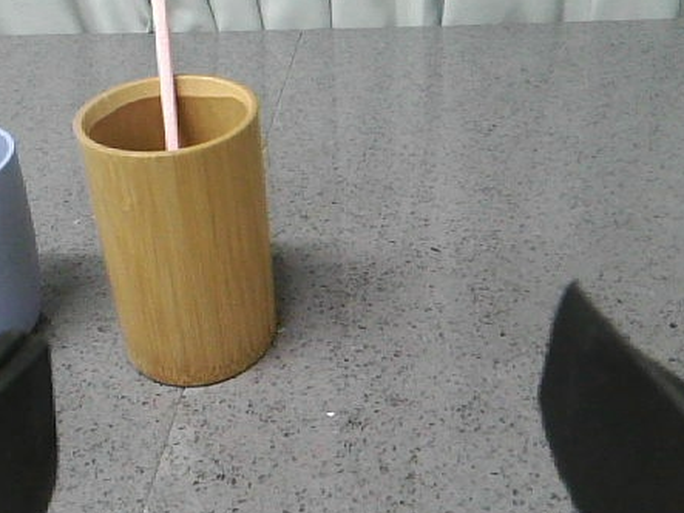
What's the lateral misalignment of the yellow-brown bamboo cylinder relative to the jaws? left: 4.5 cm
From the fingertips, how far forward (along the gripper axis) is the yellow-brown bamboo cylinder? 19.5 cm
